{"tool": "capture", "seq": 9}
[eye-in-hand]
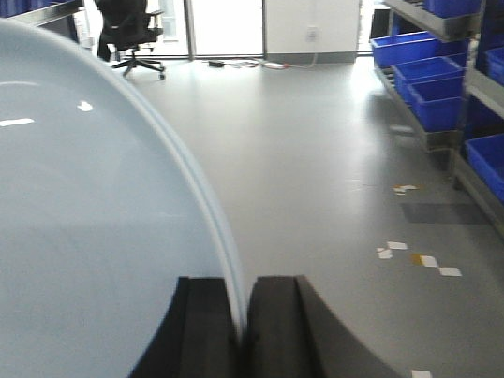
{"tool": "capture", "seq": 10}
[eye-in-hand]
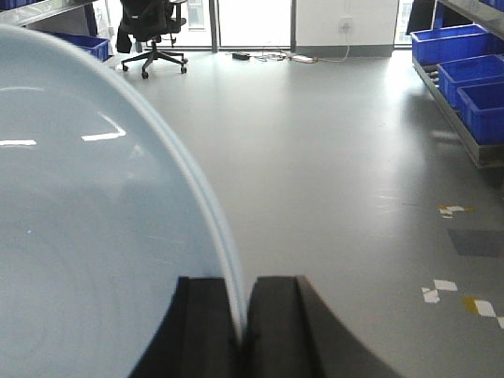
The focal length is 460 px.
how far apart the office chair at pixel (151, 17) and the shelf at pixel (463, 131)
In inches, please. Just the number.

109.5

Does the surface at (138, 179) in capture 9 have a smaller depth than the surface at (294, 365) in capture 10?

no

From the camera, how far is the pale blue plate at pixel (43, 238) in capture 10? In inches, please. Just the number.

6.0

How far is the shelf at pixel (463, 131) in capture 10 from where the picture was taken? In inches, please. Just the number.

88.6

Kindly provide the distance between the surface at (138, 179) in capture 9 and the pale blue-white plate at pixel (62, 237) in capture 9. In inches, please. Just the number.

1.2

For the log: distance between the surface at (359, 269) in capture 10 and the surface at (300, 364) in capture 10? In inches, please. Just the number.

64.9

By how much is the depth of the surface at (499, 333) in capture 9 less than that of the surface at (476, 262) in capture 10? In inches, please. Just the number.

9.8

